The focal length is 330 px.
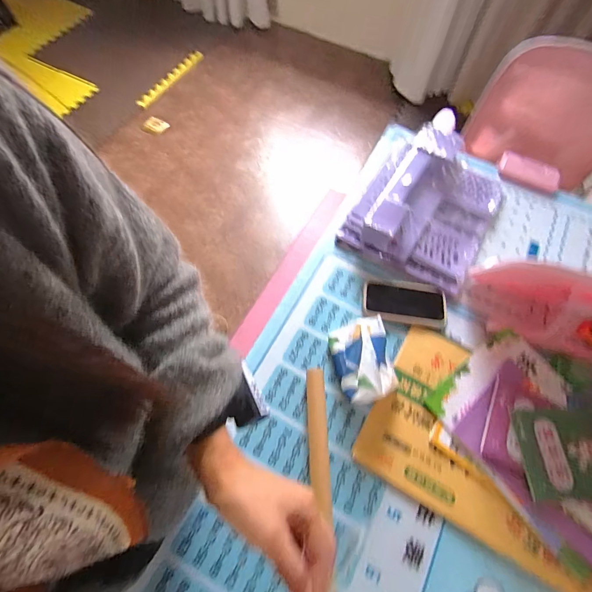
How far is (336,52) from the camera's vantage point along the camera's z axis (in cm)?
137.9

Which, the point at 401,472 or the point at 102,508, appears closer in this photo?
the point at 102,508

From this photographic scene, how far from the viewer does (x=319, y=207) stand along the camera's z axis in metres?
1.417

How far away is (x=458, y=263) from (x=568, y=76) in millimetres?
514

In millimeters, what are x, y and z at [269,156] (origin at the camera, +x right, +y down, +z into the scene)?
(-111, -583, 1390)

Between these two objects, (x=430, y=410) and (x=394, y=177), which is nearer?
(x=430, y=410)

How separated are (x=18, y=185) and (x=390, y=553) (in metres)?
0.548

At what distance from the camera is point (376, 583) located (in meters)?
0.425

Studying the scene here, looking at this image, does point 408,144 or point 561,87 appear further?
point 561,87

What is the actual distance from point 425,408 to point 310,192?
3.666ft

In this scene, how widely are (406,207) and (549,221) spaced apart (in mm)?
293

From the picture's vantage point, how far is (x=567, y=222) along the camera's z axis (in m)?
0.633

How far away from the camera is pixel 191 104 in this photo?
137.9cm

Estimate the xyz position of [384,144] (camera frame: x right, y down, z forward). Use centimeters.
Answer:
(19.2, -32.8, 72.0)

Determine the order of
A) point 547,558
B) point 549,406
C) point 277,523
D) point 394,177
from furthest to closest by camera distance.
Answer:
point 394,177, point 549,406, point 547,558, point 277,523

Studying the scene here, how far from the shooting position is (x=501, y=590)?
1.368 ft

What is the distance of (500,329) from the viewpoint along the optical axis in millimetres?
552

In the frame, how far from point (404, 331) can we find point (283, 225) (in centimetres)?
91.6

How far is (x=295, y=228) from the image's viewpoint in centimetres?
139.2

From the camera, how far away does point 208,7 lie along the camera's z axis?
138.3 centimetres

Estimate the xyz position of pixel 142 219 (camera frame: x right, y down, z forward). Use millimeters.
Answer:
(-129, -65, 279)

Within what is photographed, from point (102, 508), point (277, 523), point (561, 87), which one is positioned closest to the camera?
point (102, 508)

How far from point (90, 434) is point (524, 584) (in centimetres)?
53.8
